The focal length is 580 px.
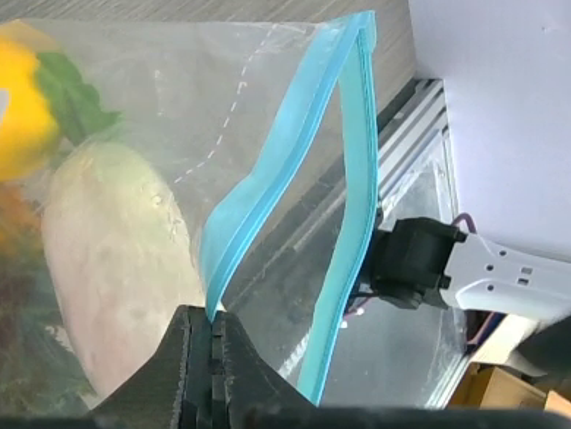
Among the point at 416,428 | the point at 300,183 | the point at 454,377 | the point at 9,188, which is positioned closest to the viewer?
the point at 416,428

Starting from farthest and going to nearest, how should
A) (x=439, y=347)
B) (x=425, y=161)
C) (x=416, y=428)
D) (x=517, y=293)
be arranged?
(x=439, y=347) > (x=425, y=161) > (x=517, y=293) > (x=416, y=428)

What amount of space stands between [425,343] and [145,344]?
0.84 m

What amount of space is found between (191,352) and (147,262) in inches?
3.00

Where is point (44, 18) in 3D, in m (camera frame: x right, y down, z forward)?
(-0.152, -0.124, 0.353)

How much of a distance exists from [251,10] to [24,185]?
13.13 inches

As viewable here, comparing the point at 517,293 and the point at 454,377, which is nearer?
the point at 517,293

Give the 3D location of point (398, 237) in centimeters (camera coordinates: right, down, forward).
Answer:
(11.2, 2.4, 58.9)

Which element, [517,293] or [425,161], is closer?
[517,293]

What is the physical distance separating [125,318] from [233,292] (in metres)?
0.38

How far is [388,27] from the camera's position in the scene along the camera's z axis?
0.69m

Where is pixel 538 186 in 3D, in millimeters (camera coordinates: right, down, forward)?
(353, -38, 853)

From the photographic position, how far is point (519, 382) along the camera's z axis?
1.48 m

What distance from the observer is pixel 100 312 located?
0.17 m

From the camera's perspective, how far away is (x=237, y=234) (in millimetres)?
140

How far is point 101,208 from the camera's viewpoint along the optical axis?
18.8 centimetres

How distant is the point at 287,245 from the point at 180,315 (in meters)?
0.47

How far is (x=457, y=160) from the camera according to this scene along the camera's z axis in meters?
0.90

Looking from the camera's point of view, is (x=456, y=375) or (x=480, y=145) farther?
(x=456, y=375)

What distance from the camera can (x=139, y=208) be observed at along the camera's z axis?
0.19 metres

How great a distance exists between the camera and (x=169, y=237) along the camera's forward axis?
18.3 cm

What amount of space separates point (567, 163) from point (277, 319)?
0.47 metres

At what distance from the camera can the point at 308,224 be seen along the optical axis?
62.0 centimetres
